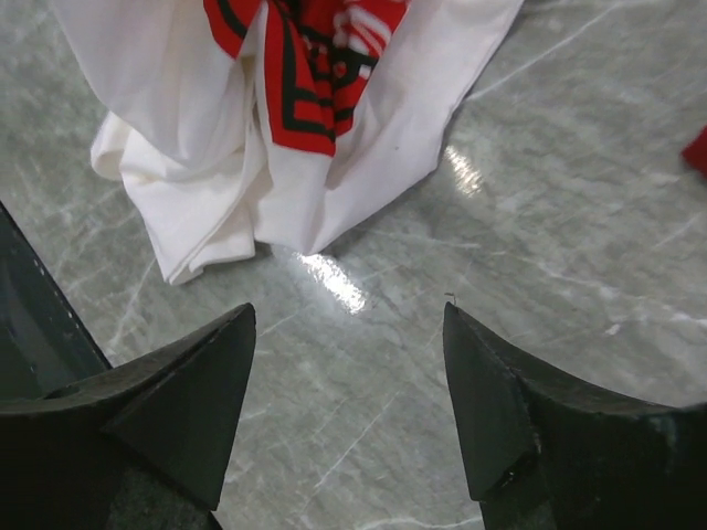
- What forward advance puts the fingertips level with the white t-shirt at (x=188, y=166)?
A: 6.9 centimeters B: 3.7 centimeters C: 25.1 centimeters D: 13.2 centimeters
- D
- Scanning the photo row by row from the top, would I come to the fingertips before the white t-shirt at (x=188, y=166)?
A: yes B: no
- B
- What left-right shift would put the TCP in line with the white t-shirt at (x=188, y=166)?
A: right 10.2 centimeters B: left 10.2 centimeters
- B
